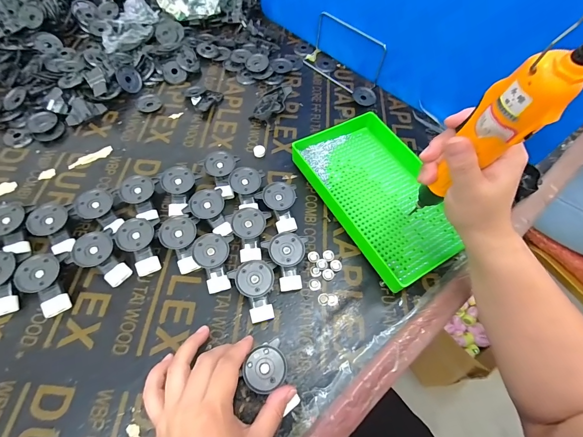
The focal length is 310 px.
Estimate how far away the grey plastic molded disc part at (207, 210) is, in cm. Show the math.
Edges: (210, 189), (222, 236)
Physical size ≈ 6.4 cm
Size in pixels = √((222 - 210)² + (236 - 189)²) = 49 px
Depth = focal length × physical size / size in pixels = 310 × 6.4 / 49 = 40.5 cm
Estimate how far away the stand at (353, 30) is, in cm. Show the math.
Edges: (317, 23), (382, 67)
Physical size ≈ 14.1 cm
Size in pixels = √((382 - 317)² + (67 - 23)²) = 78 px
Depth = focal length × physical size / size in pixels = 310 × 14.1 / 78 = 56.0 cm
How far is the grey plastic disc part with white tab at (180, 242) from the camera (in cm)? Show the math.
Edges: (176, 216), (182, 274)
Physical size ≈ 7.2 cm
Size in pixels = √((182 - 176)² + (274 - 216)²) = 58 px
Depth = focal length × physical size / size in pixels = 310 × 7.2 / 58 = 38.5 cm
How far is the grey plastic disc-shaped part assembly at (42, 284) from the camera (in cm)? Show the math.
Edges: (31, 256), (50, 318)
Physical size ≈ 7.2 cm
Size in pixels = √((50 - 31)² + (318 - 256)²) = 65 px
Depth = focal length × physical size / size in pixels = 310 × 7.2 / 65 = 34.3 cm
